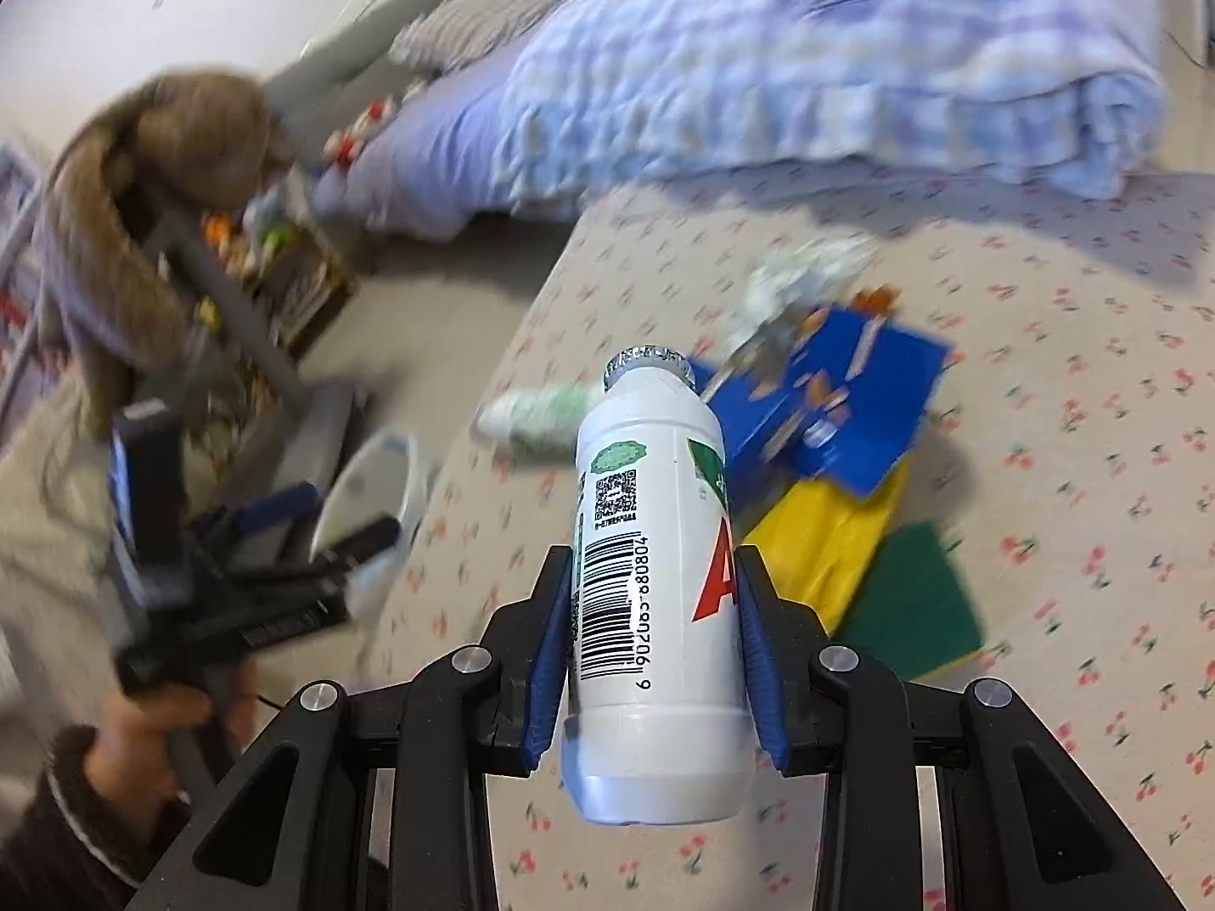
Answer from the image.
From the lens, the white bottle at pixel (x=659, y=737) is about eight centimetres away.
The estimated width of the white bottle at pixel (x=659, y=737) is three centimetres.
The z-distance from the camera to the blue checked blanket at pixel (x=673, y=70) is thirty-six centimetres.
